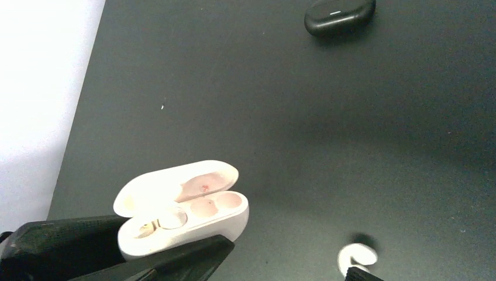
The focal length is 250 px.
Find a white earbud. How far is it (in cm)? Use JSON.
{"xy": [357, 252], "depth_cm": 21.3}
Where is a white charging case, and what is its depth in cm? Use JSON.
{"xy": [181, 207], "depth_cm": 12.8}
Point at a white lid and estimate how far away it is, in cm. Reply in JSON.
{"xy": [168, 187], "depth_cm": 13.2}
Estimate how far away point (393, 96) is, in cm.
22.3
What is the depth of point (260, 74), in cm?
30.1
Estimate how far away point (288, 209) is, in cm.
25.2
